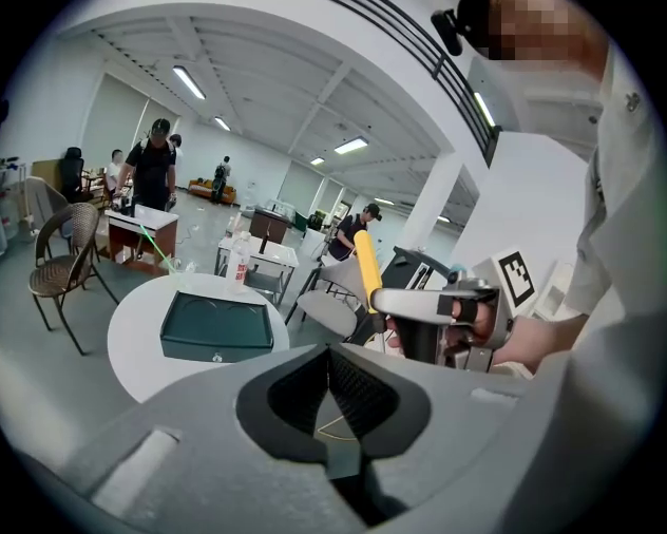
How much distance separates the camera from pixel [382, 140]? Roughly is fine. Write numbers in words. Eight feet
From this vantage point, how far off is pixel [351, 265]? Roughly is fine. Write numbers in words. Four feet
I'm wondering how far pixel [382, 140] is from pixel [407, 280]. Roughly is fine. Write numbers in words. Nine feet
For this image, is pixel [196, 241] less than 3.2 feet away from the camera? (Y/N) N
